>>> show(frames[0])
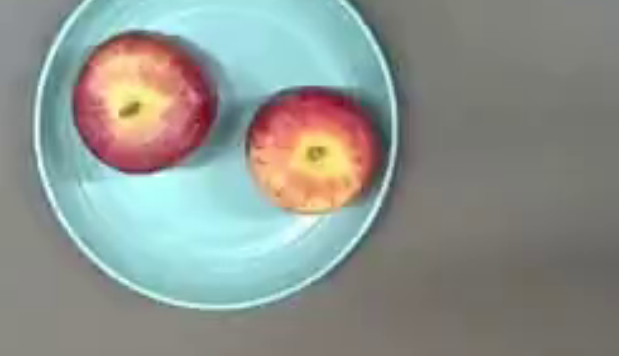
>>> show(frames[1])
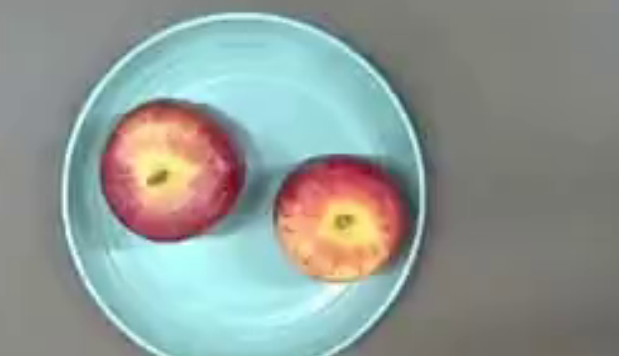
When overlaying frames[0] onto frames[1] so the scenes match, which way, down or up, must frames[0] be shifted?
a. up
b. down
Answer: b
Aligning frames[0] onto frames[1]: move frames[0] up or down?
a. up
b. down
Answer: b
